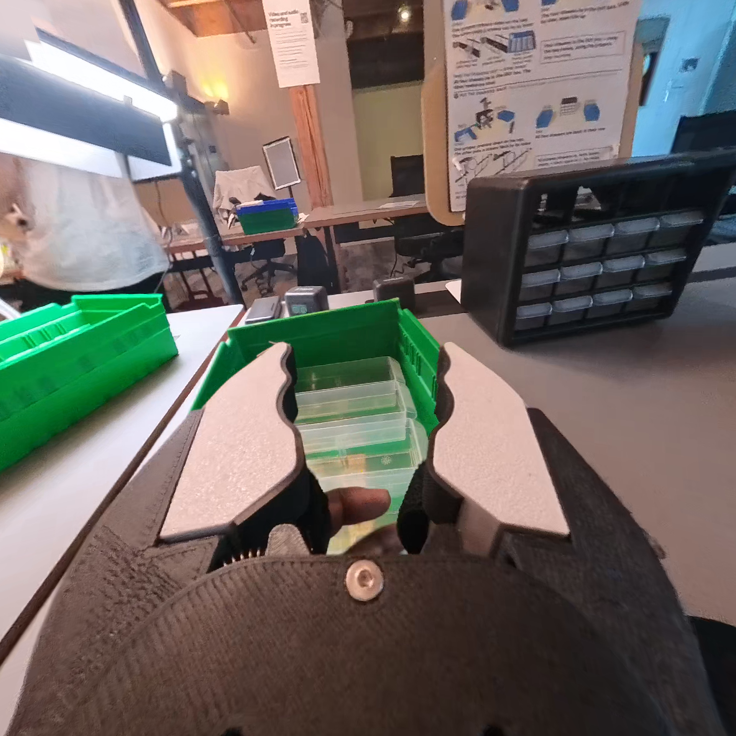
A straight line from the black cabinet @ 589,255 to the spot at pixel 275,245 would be 1.65 m long.
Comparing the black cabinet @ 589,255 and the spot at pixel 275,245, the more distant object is the spot at pixel 275,245.
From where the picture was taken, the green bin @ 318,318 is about 0.38 m away.
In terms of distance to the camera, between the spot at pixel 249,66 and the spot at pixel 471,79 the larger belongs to the spot at pixel 249,66.
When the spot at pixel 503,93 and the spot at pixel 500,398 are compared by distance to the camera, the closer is the spot at pixel 500,398.
